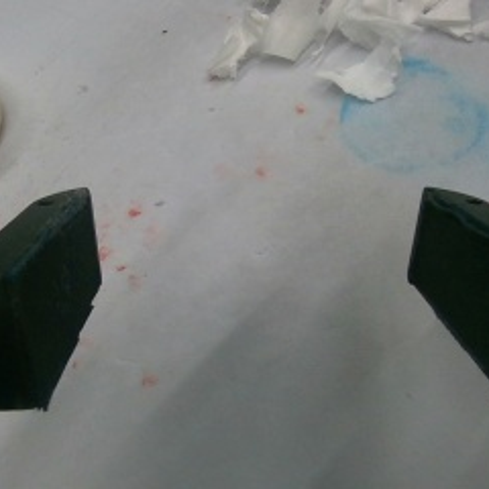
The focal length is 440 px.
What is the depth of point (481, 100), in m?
0.141
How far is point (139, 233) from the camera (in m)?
0.149
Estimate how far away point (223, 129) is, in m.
0.162
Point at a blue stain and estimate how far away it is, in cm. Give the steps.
Pixel: (428, 127)
Edges: (342, 125), (483, 104)
Size in pixels = sqrt((483 - 342)**2 + (125 - 104)**2) = 143 px
Physical size ~ 4.4 cm
Depth = focal length * physical size / size in pixels = 440 * 4.4 / 143 = 13.5 cm
